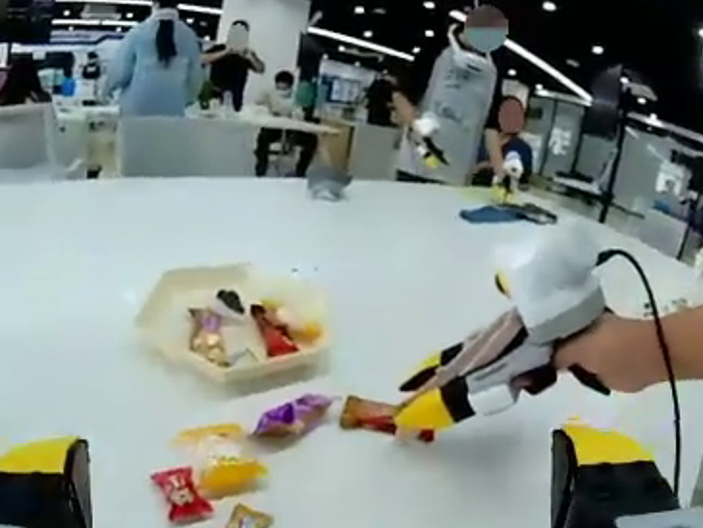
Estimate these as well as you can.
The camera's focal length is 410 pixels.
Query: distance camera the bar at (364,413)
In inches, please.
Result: 13.4 in or so.
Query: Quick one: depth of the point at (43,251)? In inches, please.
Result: Close to 19.0 in.
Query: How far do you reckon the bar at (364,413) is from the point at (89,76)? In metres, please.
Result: roughly 7.003 m
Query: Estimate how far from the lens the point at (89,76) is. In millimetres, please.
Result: 5036 mm.
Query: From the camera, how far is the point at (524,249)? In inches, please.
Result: It's about 10.6 in away.
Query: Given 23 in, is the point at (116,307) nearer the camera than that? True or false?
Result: True.
